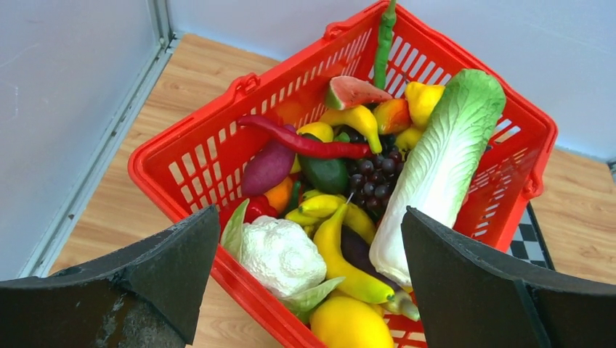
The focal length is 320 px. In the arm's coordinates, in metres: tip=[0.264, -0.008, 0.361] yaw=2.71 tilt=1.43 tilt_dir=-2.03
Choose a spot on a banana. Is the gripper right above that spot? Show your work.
Banana: at (360, 286)
Spot straight below the gripper: (265, 289)
Offset right in the image ≈ 0.094 m
Offset up in the image ≈ 0.006 m
Image right, in the arm's axes = (cos(yaw), sin(yaw)) = (cos(2.71), sin(2.71)) = (-0.908, 0.418)
Image up, in the arm's axes = (-sin(yaw), cos(yaw)) = (-0.418, -0.908)
Move = offset right × image right + offset up × image up = 0.094 × (-0.908, 0.418) + 0.006 × (-0.418, -0.908) = (-0.088, 0.034) m
Target = tip + move = (0.264, -0.008) + (-0.088, 0.034) = (0.176, 0.026) m
Distance to move = √((-0.088)² + 0.034²) = 0.094 m
Lined up (within 0.02 m)? 0.094 ≥ 0.02, so no
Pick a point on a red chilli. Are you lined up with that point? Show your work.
Red chilli: at (332, 150)
Spot straight below the gripper: (265, 289)
Offset right in the image ≈ 0.073 m
Offset up in the image ≈ 0.182 m
Image right, in the arm's axes = (cos(yaw), sin(yaw)) = (cos(2.71), sin(2.71)) = (-0.908, 0.418)
Image up, in the arm's axes = (-sin(yaw), cos(yaw)) = (-0.418, -0.908)
Move = offset right × image right + offset up × image up = 0.073 × (-0.908, 0.418) + 0.182 × (-0.418, -0.908) = (-0.142, -0.135) m
Target = tip + move = (0.264, -0.008) + (-0.142, -0.135) = (0.122, -0.143) m
Distance to move = √((-0.142)² + (-0.135)²) = 0.196 m
Lined up (within 0.02 m)? 0.196 ≥ 0.02, so no
